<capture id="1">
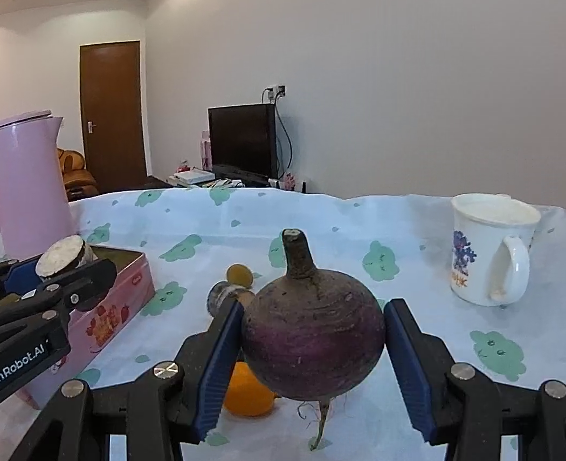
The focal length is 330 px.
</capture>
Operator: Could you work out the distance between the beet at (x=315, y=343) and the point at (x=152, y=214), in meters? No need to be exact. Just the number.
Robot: 0.46
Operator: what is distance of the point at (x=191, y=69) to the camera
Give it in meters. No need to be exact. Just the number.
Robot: 2.70
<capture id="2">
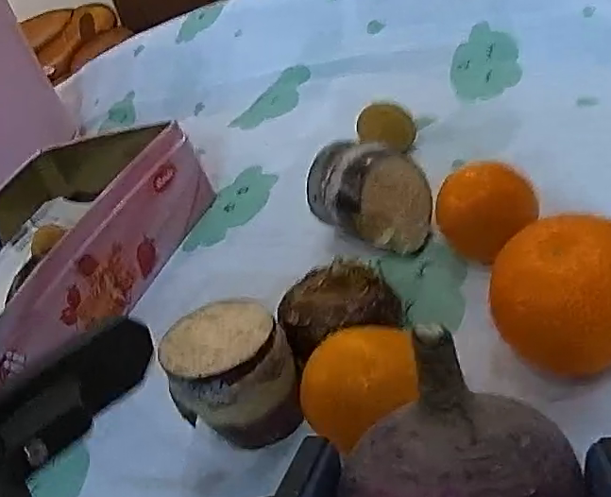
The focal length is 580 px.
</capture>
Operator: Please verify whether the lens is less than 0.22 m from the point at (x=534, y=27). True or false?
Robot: False
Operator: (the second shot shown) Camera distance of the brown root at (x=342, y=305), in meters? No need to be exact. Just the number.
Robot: 0.18
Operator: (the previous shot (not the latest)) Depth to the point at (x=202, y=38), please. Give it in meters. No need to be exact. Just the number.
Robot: 2.45
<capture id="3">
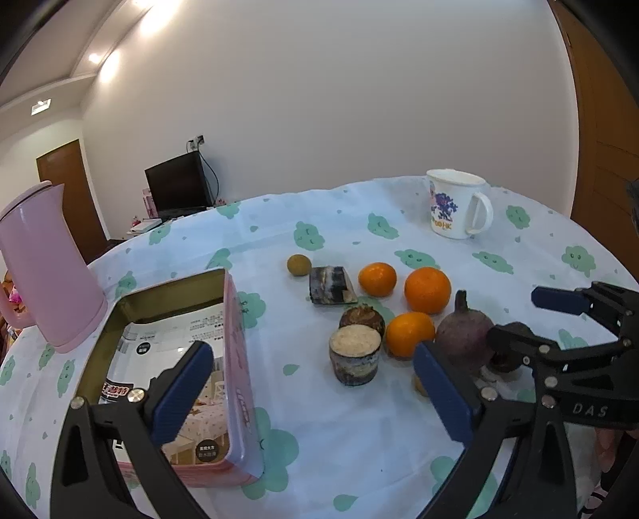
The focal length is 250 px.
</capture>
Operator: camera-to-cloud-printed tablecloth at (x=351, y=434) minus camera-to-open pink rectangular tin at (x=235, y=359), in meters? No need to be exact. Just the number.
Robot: -0.03
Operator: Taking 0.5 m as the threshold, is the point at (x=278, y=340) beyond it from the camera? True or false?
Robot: False
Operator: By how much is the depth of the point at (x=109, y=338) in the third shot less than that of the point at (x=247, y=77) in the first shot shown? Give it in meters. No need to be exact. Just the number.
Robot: 1.89
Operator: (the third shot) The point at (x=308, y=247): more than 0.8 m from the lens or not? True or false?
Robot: False
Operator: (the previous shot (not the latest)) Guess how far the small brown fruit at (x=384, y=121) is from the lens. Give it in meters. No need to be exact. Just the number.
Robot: 0.27
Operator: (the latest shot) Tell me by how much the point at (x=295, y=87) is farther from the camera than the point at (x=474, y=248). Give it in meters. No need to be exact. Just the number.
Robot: 0.77
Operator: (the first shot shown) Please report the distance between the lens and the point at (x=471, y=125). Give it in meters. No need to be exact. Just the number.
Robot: 1.06
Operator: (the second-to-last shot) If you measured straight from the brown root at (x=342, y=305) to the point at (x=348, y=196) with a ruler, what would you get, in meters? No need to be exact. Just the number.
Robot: 0.05
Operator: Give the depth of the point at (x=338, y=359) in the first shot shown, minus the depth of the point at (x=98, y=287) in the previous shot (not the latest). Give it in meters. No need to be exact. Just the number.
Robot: -0.15
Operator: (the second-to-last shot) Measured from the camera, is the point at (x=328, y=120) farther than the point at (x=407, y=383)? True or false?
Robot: True
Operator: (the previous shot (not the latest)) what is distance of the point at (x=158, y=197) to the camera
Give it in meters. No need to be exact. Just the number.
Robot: 0.27
